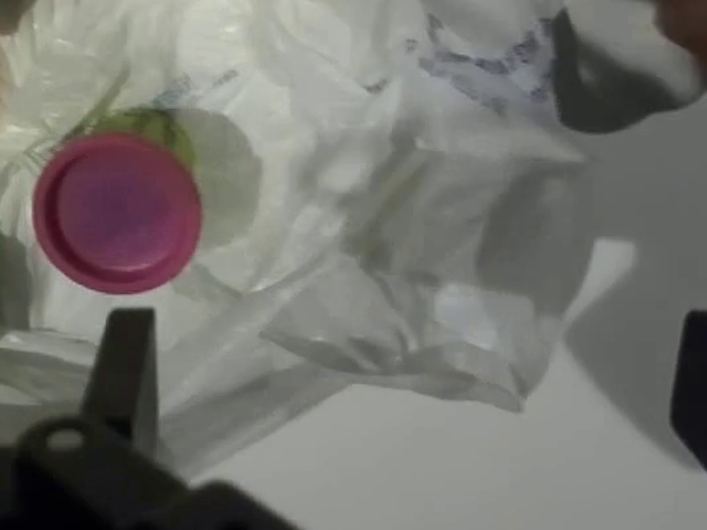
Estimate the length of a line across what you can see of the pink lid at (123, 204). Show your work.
True span ≈ 5.0 cm
Endpoints: (34, 225), (198, 188)
Span in the image = sqrt((198 - 34)^2 + (225 - 188)^2) = 168 px
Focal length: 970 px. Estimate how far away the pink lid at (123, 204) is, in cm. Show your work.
Distance = focal length * true span / span in the image = 970 * 5.0 / 168 = 28.9 cm
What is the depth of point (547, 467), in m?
0.381
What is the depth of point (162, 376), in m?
0.323
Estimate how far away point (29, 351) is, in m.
0.356
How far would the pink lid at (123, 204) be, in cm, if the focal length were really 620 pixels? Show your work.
Distance = focal length * true span / span in the image = 620 * 5.0 / 168 = 18.5 cm
